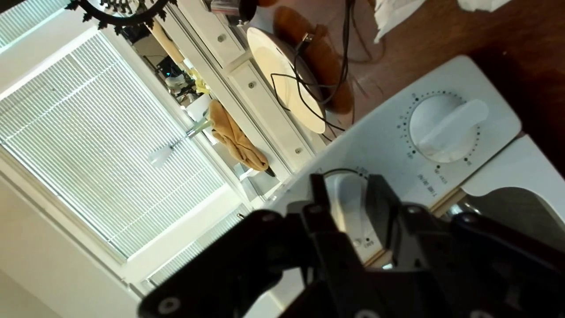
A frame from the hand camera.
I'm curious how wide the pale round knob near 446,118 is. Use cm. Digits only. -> 3.6
